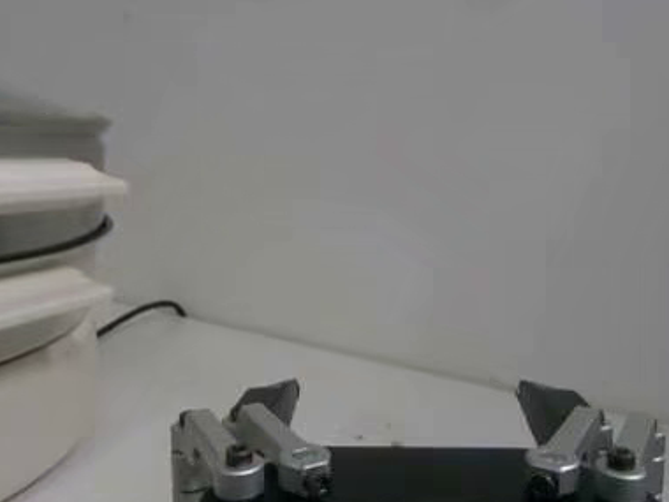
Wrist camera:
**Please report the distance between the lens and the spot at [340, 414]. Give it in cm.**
48.1 cm.

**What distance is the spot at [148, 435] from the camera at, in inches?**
16.7 in.

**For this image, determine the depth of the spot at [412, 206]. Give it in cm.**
57.9 cm.

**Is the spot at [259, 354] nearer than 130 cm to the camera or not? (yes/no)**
Yes.

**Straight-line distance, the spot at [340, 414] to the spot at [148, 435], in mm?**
149 mm.

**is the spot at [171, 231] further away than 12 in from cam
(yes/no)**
Yes.

